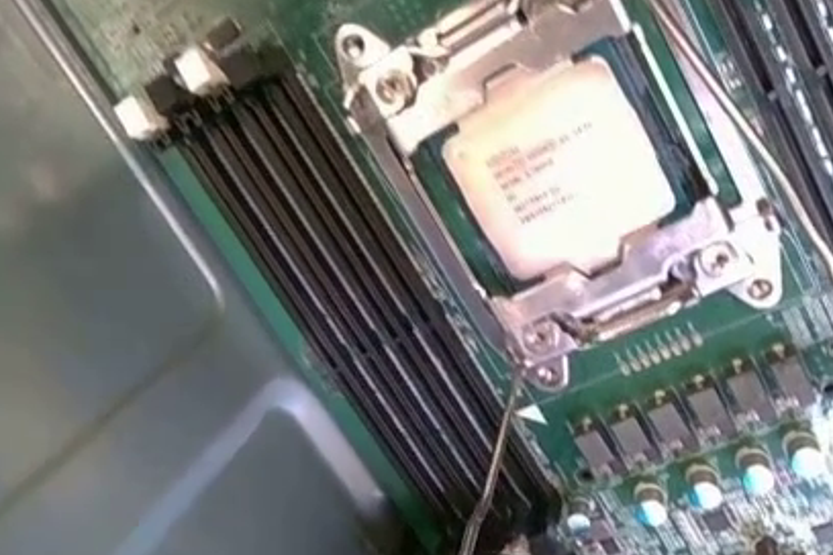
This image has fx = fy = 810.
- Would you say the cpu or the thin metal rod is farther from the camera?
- the thin metal rod
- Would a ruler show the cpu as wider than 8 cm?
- No.
